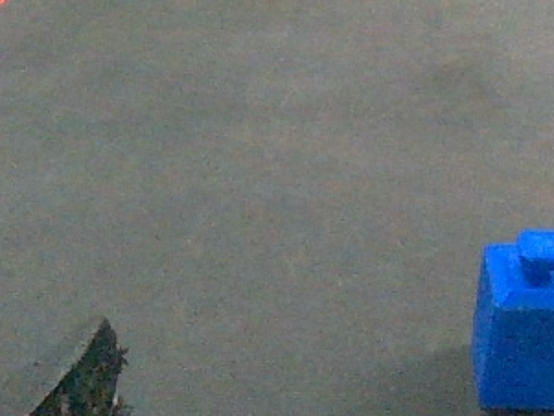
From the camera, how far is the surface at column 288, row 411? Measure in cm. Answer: About 37.6 centimeters.
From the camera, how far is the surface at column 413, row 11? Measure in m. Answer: About 0.889 meters.
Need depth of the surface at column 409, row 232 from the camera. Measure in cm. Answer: About 49.7 centimeters.
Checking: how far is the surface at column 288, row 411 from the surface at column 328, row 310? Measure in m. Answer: About 0.076 meters.
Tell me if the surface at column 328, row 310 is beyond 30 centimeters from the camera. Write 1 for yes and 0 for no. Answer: 1
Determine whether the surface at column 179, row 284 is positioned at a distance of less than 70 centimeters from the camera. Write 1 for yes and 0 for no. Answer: 1
